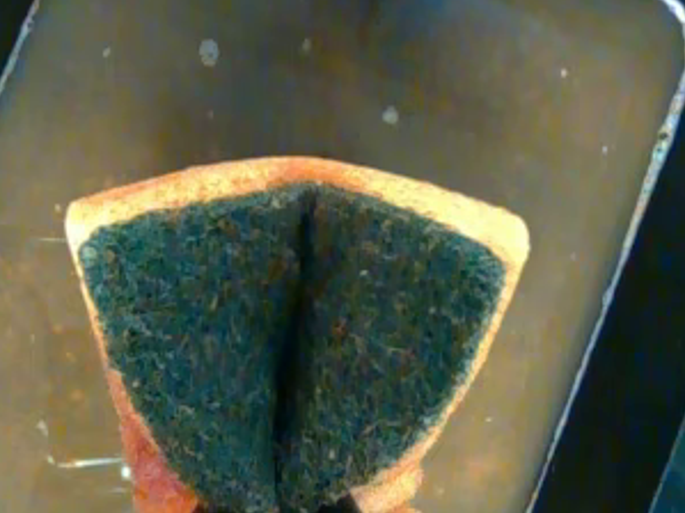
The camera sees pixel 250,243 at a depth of 8.2 centimetres.
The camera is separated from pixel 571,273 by 21.5 centimetres.
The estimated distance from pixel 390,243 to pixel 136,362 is 3.1 centimetres.
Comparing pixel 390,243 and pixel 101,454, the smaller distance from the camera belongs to pixel 390,243.
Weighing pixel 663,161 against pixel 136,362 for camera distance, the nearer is pixel 136,362.
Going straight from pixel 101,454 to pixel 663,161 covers 17.4 centimetres.
